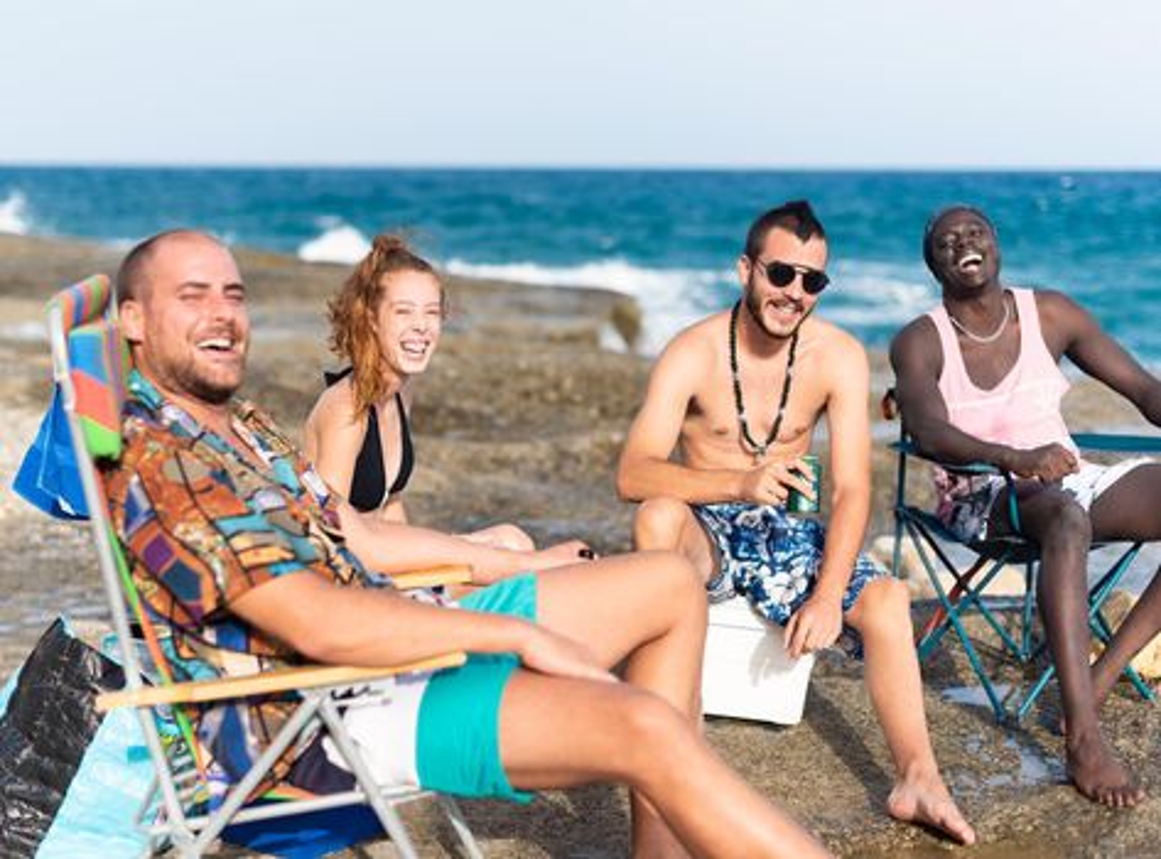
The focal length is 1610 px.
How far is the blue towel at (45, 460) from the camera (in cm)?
293.4
